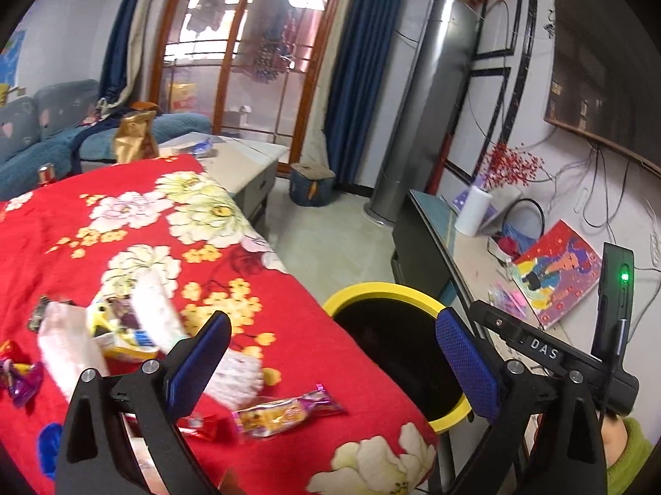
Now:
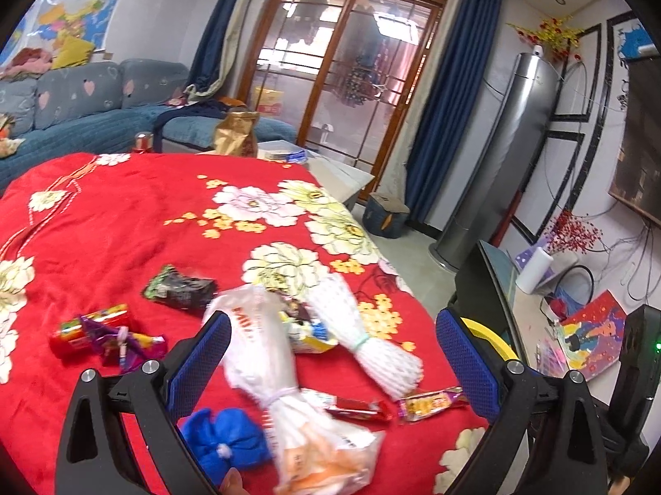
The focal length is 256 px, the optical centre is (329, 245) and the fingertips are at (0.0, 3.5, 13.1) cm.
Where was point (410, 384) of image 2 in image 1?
[246, 393]
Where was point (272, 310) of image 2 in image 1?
[78, 324]
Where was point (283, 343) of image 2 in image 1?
[92, 358]
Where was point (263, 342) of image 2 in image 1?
[70, 358]
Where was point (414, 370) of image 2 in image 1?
[244, 376]
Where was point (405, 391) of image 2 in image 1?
[238, 402]
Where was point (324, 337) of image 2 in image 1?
[150, 344]
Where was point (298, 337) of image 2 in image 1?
[112, 348]
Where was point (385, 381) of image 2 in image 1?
[211, 391]
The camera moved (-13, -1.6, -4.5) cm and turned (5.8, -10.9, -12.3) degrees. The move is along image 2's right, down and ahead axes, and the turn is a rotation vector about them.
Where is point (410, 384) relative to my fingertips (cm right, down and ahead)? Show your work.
Same point in image 1: (246, 393)
Lens distortion: too large to triangulate
Estimated depth ≈ 20.1 cm
Right of the camera ≈ 7.5 cm
Down from the camera ≈ 12.8 cm
Offset = (right, down, depth) − fingertips = (7.5, 12.8, 20.1) − (0.0, 3.5, 13.1) = (7.5, 9.3, 7.0) cm
Would the fingertips close on that exact spot? no
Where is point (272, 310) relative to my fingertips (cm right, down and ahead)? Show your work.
Same point in image 1: (78, 324)
Lens distortion: too large to triangulate
Estimated depth ≈ 17.9 cm
Right of the camera ≈ -4.2 cm
Down from the camera ≈ 4.8 cm
Offset = (right, down, depth) − fingertips = (-4.2, 4.8, 17.9) − (0.0, 3.5, 13.1) = (-4.2, 1.3, 4.8) cm
Would the fingertips close on that exact spot? no
